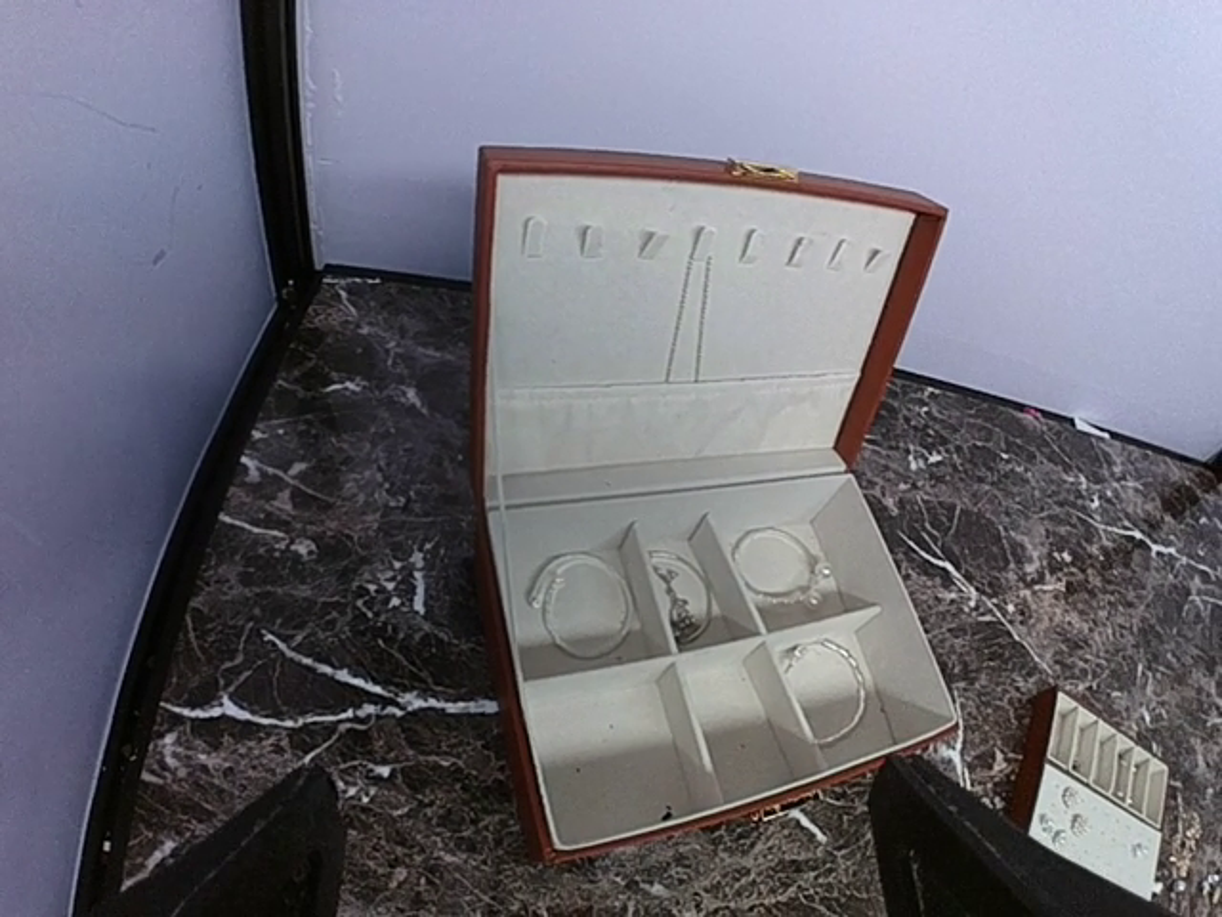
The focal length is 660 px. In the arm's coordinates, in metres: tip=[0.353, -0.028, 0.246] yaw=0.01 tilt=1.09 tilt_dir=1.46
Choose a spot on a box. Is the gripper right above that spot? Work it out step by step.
Box: at (711, 654)
Going straight down, the gripper lands at: (501, 863)
Offset right in the picture: about 0.101 m
Offset up in the picture: about 0.107 m
Picture right, in the arm's axes = (cos(yaw), sin(yaw)) = (cos(0.01), sin(0.01)) = (1.000, 0.010)
Picture up, in the arm's axes = (-sin(yaw), cos(yaw)) = (-0.010, 1.000)
Move = offset right * picture right + offset up * picture up = 0.101 * (1.000, 0.010) + 0.107 * (-0.010, 1.000) = (0.100, 0.108) m
New position = tip + move = (0.353, -0.028) + (0.100, 0.108) = (0.453, 0.080) m
Distance to move = sqrt(0.100^2 + 0.108^2) = 0.147 m
Lined up (within 0.02 m)? 0.147 >= 0.02, so no
